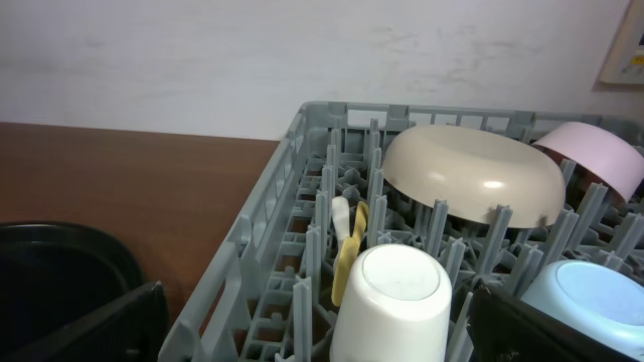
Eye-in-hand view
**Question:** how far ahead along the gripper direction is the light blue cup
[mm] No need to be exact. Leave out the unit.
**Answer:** 66

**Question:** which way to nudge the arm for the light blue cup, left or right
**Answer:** right

